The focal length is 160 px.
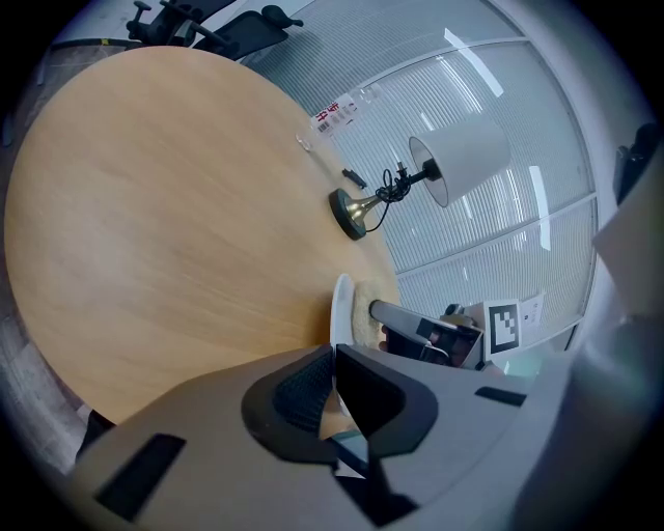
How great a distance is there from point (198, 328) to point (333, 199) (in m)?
0.32

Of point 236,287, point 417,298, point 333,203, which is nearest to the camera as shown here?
point 236,287

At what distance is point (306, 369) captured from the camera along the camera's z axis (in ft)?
0.25

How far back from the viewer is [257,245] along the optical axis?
0.14 metres

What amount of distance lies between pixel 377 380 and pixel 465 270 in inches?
42.95

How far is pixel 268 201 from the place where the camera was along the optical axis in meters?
0.17

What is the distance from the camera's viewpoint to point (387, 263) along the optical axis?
597 mm

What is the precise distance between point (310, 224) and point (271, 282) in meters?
0.12

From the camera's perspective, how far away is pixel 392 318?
0.567ft

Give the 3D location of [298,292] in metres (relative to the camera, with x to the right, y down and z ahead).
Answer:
(-0.037, 0.029, 0.162)

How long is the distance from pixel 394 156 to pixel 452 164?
0.70 metres

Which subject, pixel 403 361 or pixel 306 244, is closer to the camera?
pixel 403 361

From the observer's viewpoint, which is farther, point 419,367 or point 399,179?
point 399,179

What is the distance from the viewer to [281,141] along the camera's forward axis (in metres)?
0.25

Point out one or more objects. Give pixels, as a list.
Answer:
- plate (340, 305)

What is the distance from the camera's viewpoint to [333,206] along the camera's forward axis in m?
0.32

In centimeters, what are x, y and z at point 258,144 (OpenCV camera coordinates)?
(-11.2, -18.4, 19.0)

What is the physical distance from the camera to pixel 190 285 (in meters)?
0.08
